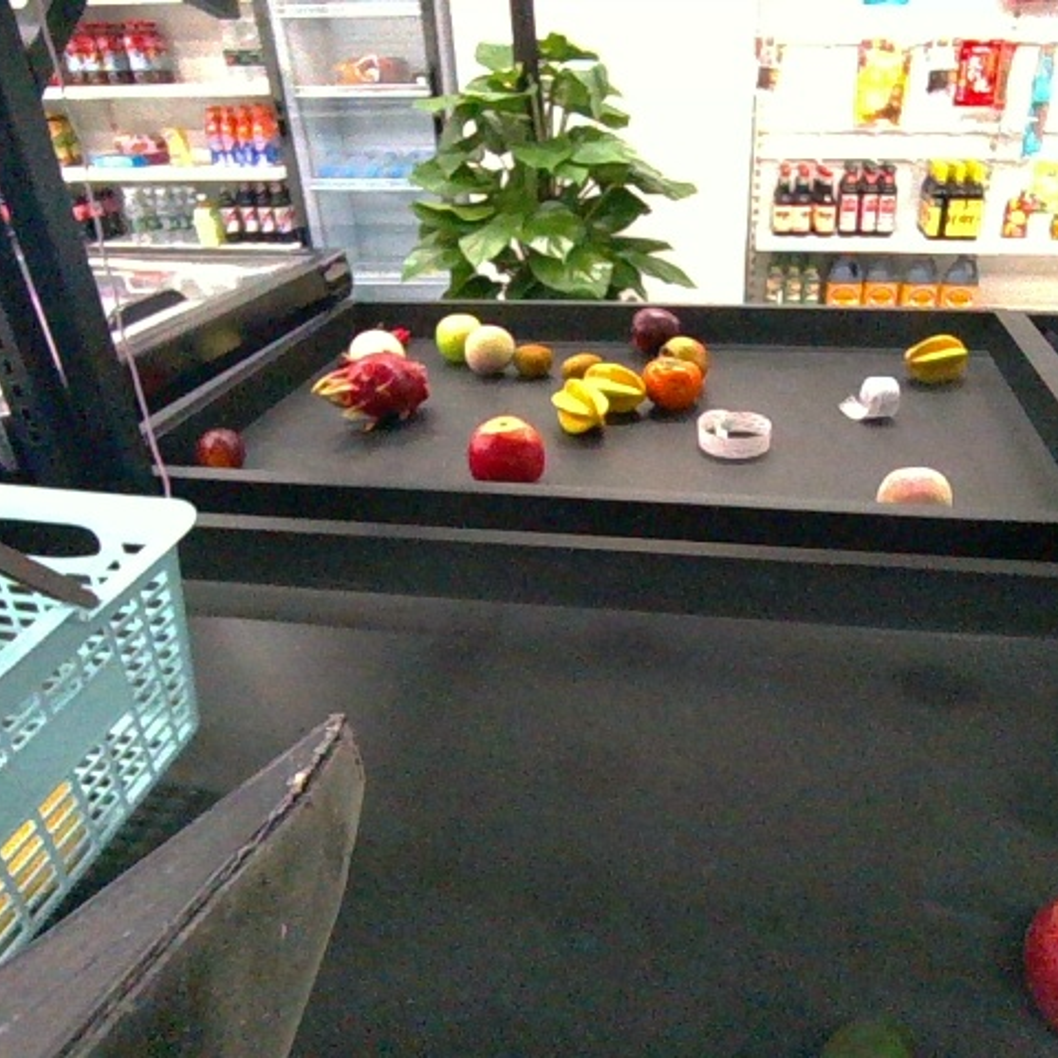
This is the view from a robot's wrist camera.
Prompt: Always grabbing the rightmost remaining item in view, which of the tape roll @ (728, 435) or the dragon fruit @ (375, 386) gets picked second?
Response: the dragon fruit

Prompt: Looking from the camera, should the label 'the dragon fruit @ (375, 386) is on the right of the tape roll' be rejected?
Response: yes

